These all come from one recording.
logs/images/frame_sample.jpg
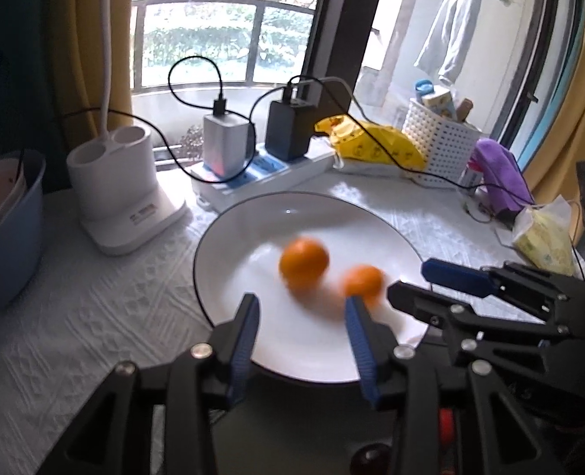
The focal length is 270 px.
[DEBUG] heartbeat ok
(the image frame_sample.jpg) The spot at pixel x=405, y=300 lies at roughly 141 millimeters from the camera.
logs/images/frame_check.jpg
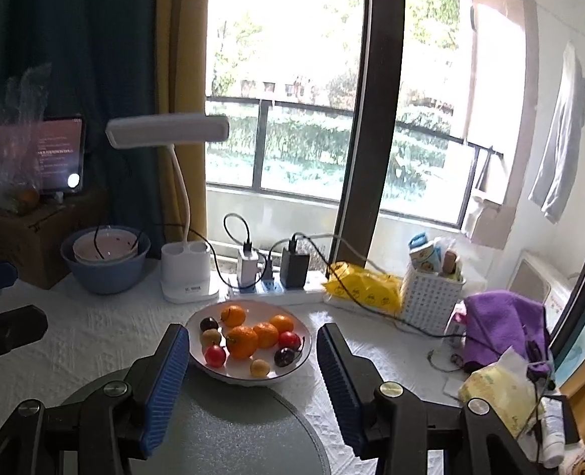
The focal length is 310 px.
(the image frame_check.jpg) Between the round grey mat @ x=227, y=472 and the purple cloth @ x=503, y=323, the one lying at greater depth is the purple cloth.
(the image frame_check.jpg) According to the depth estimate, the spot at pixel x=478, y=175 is 1877 millimeters from the camera.
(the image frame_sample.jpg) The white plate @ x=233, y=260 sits 199 millimeters from the camera.
